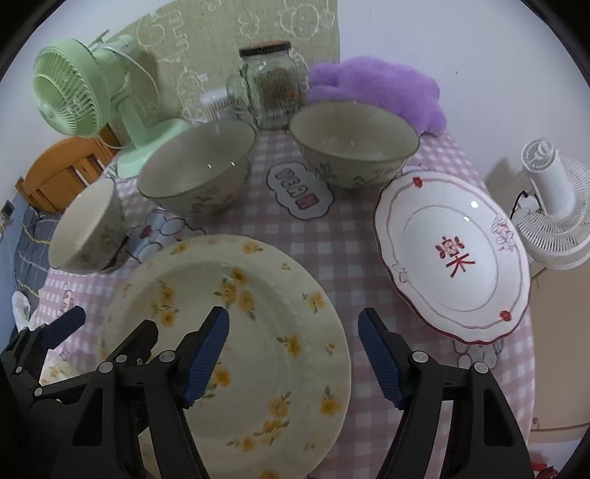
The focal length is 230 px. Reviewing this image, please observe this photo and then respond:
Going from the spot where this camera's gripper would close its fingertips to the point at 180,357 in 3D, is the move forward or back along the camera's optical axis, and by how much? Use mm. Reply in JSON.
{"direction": "back", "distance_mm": 57}

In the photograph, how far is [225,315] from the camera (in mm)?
112

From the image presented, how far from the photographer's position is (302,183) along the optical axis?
0.812ft

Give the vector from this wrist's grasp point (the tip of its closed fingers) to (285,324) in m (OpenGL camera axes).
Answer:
(-0.006, -0.012, -0.018)

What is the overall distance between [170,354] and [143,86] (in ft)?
1.745

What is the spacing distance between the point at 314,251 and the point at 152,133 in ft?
1.346

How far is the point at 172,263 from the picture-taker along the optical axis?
0.172 metres

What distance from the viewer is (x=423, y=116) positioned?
25.2 centimetres

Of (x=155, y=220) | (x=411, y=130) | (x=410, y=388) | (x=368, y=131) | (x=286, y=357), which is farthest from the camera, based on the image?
(x=155, y=220)

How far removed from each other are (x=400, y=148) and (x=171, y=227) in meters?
0.261

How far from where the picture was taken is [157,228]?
23.6 centimetres

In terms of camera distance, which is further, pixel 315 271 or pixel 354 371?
pixel 315 271

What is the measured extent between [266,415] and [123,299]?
15.2 centimetres

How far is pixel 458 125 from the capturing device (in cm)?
33.1

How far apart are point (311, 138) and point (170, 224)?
184 mm

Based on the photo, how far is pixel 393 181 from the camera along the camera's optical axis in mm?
192

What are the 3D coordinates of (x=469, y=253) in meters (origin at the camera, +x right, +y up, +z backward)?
(0.174, -0.001, -0.176)

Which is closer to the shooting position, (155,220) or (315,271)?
(315,271)

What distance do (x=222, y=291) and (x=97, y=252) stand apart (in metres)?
0.144

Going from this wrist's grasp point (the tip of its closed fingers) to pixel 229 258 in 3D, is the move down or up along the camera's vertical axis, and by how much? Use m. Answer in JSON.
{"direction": "up", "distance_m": 0.032}

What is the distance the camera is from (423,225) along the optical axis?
195 millimetres

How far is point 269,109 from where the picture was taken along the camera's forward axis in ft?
0.931

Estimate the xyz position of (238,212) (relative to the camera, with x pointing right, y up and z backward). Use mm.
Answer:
(-57, 42, -233)

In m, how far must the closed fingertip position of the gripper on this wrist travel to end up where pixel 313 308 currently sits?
0.016

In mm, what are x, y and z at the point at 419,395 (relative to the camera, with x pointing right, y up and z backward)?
(40, -45, -53)

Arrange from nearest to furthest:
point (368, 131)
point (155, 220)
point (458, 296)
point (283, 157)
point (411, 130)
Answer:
point (458, 296) < point (411, 130) < point (368, 131) < point (155, 220) < point (283, 157)

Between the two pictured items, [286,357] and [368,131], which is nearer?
[286,357]
